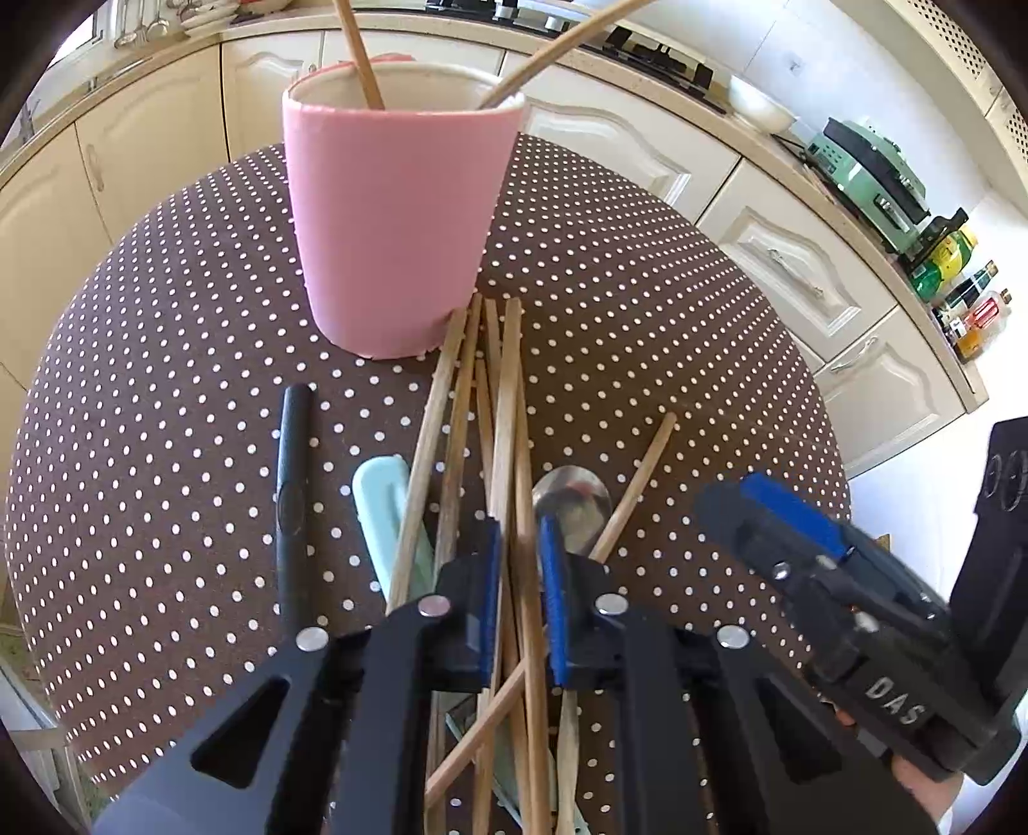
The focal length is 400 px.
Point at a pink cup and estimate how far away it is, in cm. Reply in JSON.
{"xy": [392, 225], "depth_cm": 10.6}
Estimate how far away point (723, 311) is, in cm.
24.7
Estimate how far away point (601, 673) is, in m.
0.063
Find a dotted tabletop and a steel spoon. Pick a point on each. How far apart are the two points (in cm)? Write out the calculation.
Dotted tabletop: pixel (644, 307), depth: about 22.0 cm
Steel spoon: pixel (571, 508), depth: about 14.2 cm
Difference across the image: about 11.6 cm
Depth difference = 22.0 - 14.2 = 7.8 cm
Total distance = sqrt(difference across the image^2 + depth difference^2) = sqrt(11.6^2 + 7.8^2) = 14.0 cm
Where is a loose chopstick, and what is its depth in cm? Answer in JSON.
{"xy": [633, 489], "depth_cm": 15.7}
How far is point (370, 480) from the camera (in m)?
0.129
